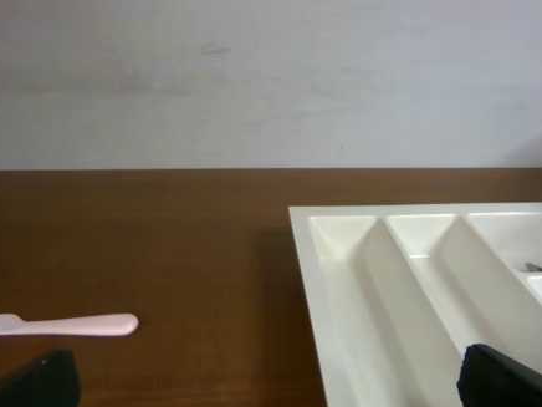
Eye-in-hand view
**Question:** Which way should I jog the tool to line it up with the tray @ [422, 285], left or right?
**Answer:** right

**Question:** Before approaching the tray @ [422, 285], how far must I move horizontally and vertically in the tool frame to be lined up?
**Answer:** 118 millimeters right, 110 millimeters down.

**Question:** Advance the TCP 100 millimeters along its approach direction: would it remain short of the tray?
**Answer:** Yes.

